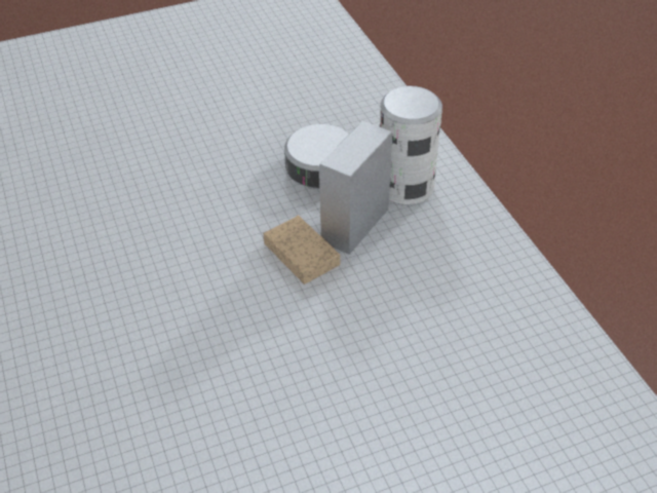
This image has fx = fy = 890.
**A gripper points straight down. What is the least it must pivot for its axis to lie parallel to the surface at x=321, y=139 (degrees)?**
90

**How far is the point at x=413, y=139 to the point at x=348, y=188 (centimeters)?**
10.2

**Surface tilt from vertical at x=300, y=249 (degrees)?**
90

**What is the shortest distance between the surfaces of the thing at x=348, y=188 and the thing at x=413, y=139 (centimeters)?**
1.0

